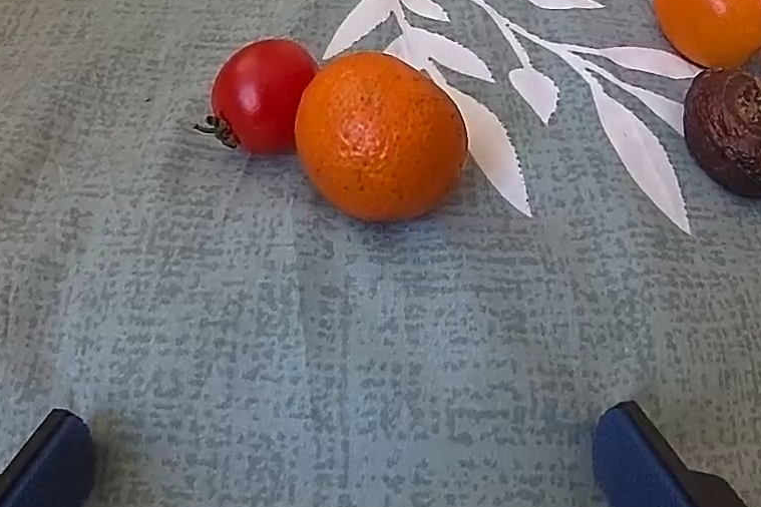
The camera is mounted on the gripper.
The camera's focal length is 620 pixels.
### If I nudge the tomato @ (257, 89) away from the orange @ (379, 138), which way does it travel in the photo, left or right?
left

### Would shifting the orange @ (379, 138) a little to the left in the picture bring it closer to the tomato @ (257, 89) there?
yes

